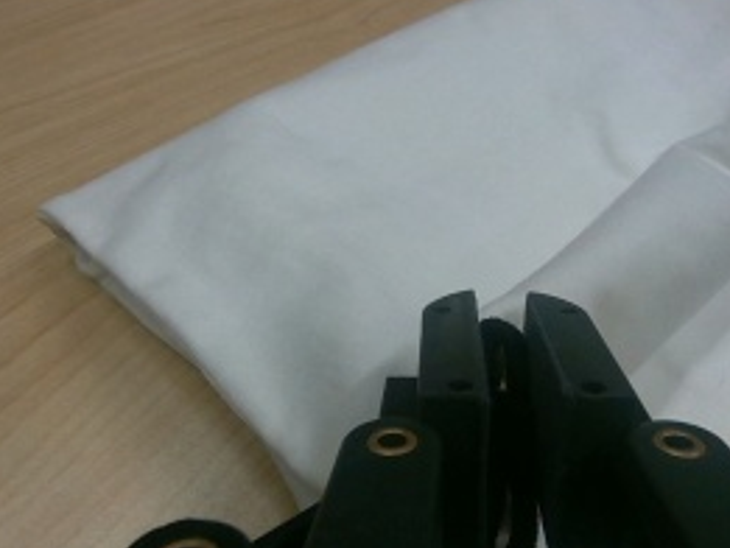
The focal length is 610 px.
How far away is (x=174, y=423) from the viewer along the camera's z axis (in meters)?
0.153

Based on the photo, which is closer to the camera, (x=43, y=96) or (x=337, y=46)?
(x=43, y=96)

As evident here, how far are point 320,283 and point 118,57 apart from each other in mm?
161

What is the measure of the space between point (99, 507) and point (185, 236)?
0.076 m

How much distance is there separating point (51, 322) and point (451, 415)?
0.450 feet

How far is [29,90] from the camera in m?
0.249

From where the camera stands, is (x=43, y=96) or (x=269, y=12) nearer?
(x=43, y=96)

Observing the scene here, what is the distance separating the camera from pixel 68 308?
0.581 feet

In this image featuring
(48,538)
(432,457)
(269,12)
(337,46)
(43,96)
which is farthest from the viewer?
(269,12)

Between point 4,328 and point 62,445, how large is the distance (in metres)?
0.043

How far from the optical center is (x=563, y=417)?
7.1cm

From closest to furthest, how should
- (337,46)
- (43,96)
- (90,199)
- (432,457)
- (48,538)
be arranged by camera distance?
(432,457) → (48,538) → (90,199) → (43,96) → (337,46)

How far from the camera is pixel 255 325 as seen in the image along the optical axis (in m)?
0.162

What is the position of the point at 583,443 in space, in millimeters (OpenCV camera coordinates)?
(26, 20, 70)

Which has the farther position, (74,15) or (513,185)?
(74,15)

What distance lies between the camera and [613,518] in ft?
0.228

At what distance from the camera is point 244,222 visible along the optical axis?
18.4 centimetres

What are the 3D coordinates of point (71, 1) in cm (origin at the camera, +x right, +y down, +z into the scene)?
(-13.3, -12.5, 30.0)

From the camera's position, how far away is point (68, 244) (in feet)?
0.623

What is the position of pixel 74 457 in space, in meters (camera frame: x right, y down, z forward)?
(-0.066, 0.043, 0.147)

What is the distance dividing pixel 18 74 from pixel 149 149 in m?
0.076

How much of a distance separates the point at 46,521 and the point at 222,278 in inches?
2.74

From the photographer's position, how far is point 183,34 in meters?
0.280
